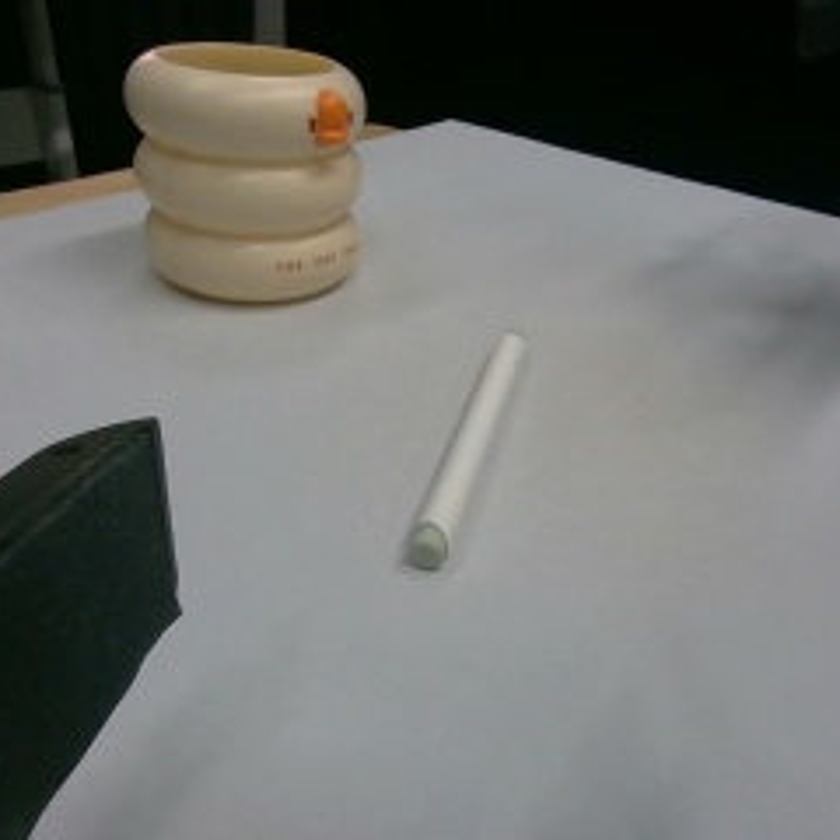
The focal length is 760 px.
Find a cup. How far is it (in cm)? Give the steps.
Position in the image: (243, 110)
Edges: (134, 171), (358, 171)
Size in pixels = 358 − 134 = 224 px
True size ≈ 9.8 cm
Depth = focal length × true size / size in pixels = 760 × 9.8 / 224 = 33.3 cm
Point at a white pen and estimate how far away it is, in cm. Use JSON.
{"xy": [428, 547], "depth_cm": 21.9}
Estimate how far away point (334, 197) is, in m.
0.346
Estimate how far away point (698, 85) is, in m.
1.053
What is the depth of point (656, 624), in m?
0.213
